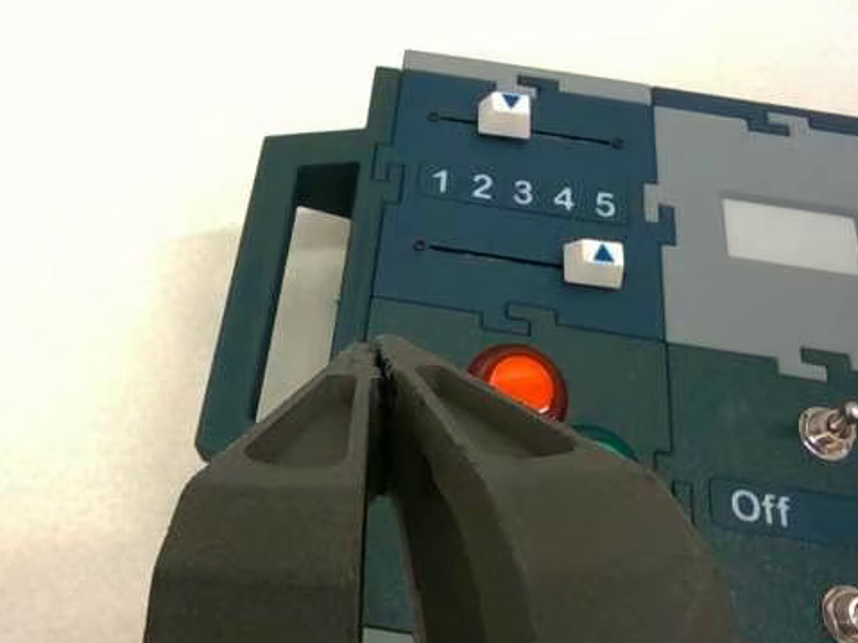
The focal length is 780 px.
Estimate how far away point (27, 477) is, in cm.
30.7
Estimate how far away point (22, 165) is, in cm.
37.4
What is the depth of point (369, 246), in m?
0.267
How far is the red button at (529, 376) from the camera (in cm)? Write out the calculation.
Actual span ~ 2.9 cm
Opposite edges: (484, 353), (567, 397)
Span in pixels = sqrt((567 - 484)**2 + (397 - 353)**2) = 94 px
Distance from the camera = focal length * actual span / span in pixels = 780 * 2.9 / 94 = 24.1 cm
